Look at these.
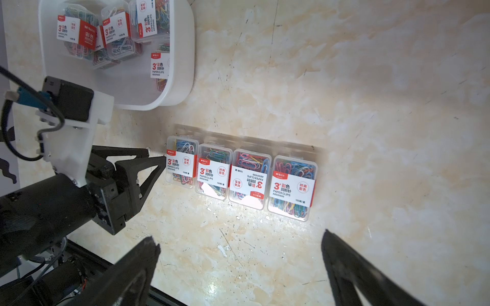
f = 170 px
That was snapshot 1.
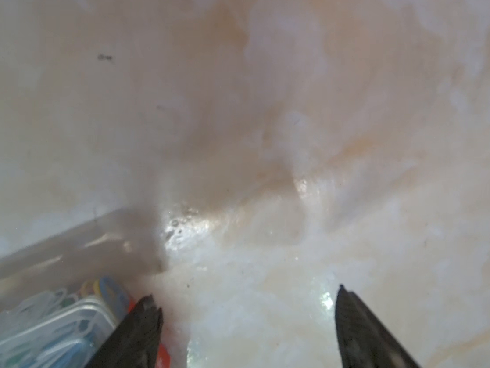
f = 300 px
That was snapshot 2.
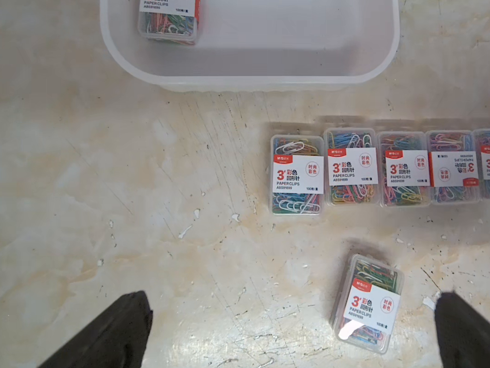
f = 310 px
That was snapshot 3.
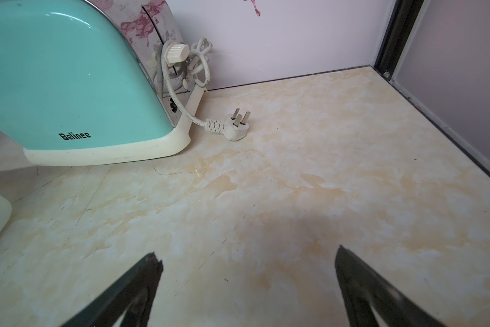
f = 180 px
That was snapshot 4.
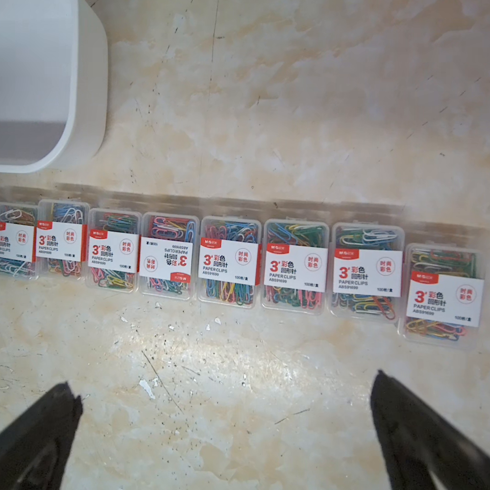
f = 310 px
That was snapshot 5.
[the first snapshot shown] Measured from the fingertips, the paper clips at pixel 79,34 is 35.4 centimetres away.
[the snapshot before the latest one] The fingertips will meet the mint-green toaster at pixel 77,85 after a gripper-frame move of 19.2 centimetres to the left, 6.5 centimetres up and 15.1 centimetres forward.
